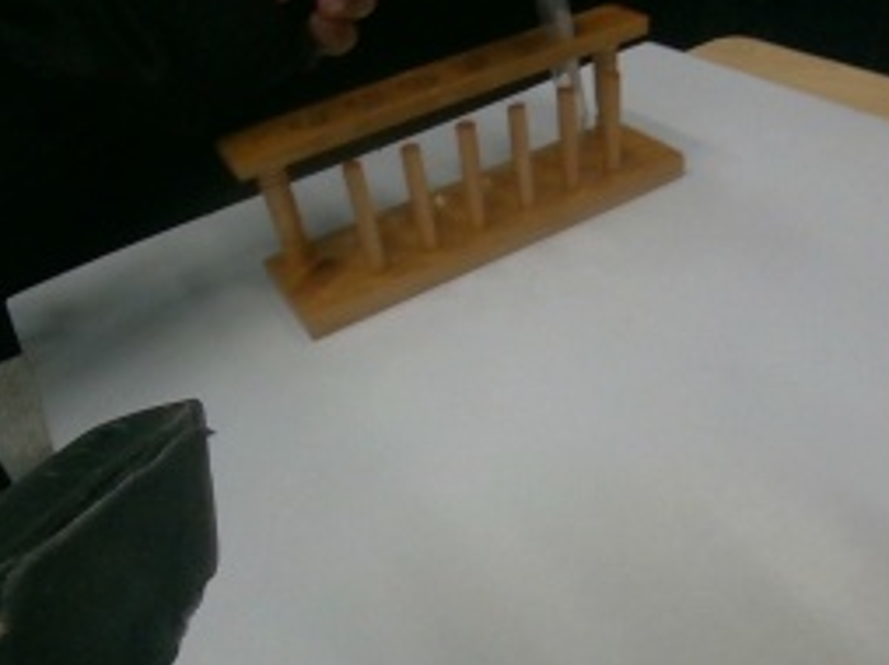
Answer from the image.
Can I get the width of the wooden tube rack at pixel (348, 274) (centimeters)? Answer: Around 10.0 centimeters, I'd say.
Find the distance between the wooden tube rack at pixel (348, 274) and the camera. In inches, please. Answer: I'd estimate 15.4 inches.
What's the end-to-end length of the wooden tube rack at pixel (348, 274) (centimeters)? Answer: 20.3 centimeters or so.
